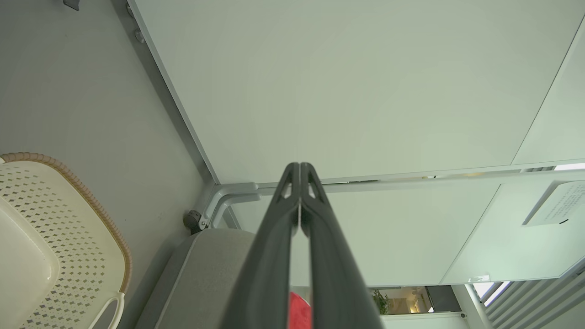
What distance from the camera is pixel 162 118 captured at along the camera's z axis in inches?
28.67

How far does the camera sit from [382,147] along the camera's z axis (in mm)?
764

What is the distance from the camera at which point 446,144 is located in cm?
73.3

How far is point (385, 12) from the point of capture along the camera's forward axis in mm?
528

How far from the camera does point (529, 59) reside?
21.87 inches

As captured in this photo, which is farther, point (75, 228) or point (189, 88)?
point (189, 88)

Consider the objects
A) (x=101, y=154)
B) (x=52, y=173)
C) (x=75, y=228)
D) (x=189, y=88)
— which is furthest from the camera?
(x=189, y=88)

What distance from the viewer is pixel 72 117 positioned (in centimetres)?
45.2

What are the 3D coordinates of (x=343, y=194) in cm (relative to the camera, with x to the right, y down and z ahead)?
(20.9, 15.3, 91.2)

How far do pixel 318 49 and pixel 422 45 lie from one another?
0.267m

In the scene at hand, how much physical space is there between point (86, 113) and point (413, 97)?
839 mm

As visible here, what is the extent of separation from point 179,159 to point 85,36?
0.429 metres

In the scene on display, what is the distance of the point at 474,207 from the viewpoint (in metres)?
0.901

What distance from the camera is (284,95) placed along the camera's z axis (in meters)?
0.677

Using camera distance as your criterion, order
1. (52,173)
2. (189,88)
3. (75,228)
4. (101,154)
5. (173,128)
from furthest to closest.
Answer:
(173,128)
(189,88)
(101,154)
(75,228)
(52,173)

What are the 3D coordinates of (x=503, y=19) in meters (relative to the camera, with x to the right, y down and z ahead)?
(0.513, -0.336, 0.510)

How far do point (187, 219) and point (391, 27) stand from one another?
0.873m

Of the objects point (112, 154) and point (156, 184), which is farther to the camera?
point (156, 184)

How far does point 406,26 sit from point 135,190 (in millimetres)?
827

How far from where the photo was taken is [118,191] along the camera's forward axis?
0.547 m

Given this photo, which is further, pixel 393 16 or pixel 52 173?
pixel 393 16

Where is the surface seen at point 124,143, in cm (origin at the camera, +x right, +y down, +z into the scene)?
(-44.1, -3.7, 57.5)

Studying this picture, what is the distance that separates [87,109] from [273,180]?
593 mm
